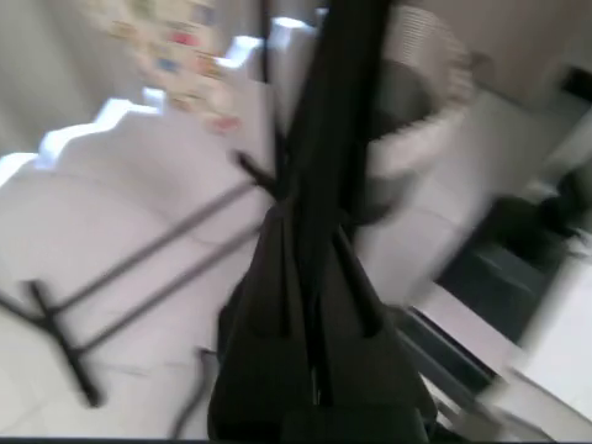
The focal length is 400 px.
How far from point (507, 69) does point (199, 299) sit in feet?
4.348

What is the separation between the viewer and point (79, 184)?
47.90 inches

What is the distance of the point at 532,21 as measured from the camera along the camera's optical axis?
1.360 meters

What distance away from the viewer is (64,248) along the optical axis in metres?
1.100

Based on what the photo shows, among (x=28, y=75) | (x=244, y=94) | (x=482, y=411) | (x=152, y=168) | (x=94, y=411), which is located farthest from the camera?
(x=244, y=94)

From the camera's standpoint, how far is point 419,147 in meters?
0.852

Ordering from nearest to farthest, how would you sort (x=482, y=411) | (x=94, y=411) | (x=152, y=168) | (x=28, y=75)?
1. (x=482, y=411)
2. (x=94, y=411)
3. (x=28, y=75)
4. (x=152, y=168)

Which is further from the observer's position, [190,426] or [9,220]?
[9,220]

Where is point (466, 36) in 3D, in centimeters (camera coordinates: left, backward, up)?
(-62.3, -151.9, 68.3)

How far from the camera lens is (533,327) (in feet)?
1.909

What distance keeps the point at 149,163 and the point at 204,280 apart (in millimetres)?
465

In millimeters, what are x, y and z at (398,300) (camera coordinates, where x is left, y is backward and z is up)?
(-270, -1085, -207)

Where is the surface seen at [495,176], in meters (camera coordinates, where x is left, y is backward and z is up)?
(-0.627, -1.320, 0.143)

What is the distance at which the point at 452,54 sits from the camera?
0.944 metres

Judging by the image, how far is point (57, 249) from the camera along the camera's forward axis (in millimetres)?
1099

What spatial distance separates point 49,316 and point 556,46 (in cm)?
171.6

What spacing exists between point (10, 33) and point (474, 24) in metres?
1.481

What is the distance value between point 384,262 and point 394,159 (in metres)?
0.380

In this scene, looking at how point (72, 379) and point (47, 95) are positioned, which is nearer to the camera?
point (72, 379)

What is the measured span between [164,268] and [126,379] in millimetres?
302

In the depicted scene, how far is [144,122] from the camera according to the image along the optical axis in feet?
4.474

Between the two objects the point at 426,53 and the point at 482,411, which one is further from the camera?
the point at 426,53

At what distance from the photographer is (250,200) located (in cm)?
122.4
